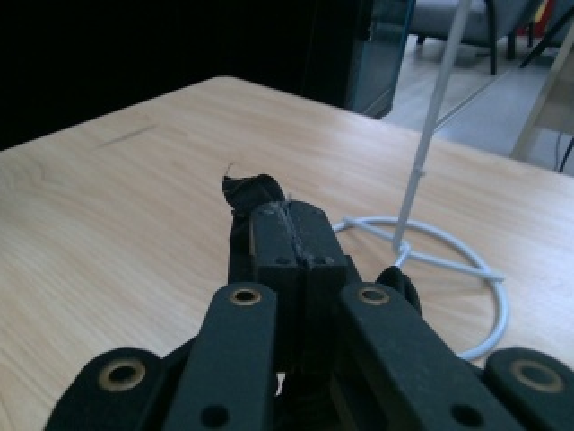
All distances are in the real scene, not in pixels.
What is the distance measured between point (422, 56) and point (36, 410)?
346.2cm

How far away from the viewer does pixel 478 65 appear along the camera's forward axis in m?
3.004

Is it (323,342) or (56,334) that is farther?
(56,334)

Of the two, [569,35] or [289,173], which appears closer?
[289,173]

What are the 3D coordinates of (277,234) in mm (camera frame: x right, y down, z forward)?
(-3, 5, 96)

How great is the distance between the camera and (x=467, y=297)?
277 millimetres

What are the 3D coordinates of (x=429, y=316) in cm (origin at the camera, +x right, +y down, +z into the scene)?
(9.2, 6.6, 26.1)

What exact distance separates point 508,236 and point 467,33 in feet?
9.483

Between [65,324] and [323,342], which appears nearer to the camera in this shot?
[323,342]

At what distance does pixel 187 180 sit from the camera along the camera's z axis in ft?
1.226

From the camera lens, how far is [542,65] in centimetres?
303.5

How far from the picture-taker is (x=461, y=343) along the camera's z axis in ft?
0.807

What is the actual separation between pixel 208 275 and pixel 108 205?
0.129 metres

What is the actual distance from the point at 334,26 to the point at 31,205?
1.237 m

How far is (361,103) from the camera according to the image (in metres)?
1.704

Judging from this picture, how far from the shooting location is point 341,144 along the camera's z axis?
17.70 inches

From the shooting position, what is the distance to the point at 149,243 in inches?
11.76

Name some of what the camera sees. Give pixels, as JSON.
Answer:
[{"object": "black tie", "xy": [250, 193]}]
